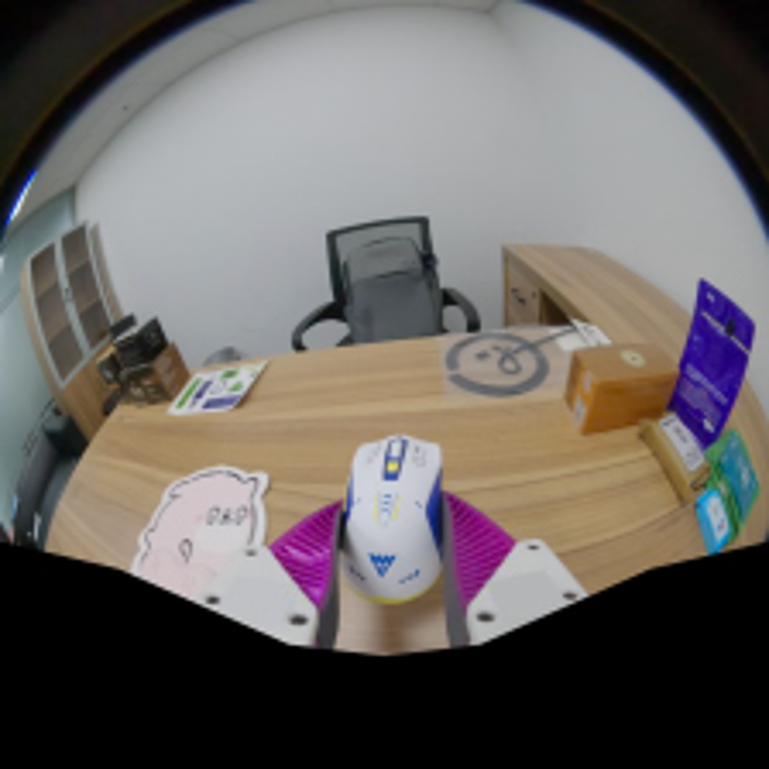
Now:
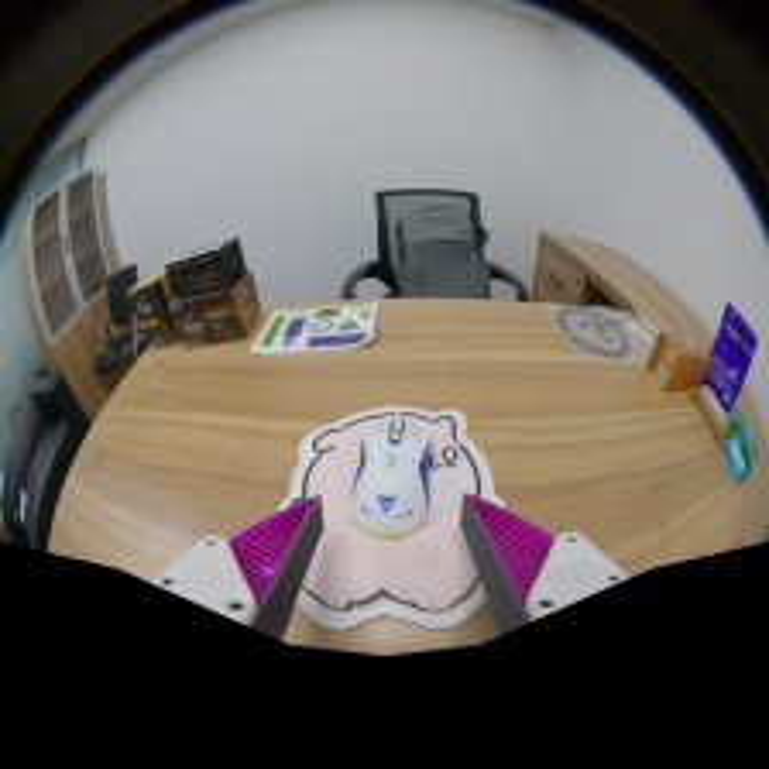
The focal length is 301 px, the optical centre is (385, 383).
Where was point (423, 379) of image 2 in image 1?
[261, 440]
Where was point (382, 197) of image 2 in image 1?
[333, 236]
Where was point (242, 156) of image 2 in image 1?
[213, 208]
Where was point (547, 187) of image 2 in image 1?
[513, 194]
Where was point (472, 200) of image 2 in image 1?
[423, 225]
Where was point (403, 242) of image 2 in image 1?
[350, 281]
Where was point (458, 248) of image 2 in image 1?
[404, 280]
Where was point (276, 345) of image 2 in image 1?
[185, 406]
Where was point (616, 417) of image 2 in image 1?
[461, 485]
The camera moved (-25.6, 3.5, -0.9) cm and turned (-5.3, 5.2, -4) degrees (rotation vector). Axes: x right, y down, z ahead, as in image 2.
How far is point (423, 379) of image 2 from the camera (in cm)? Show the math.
Match in image 1: (261, 440)
Lens distortion: too large to triangulate
Depth by eye ≈ 37.8 cm
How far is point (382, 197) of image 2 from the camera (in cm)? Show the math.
Match in image 1: (333, 236)
Lens distortion: too large to triangulate
Depth by eye ≈ 104.4 cm
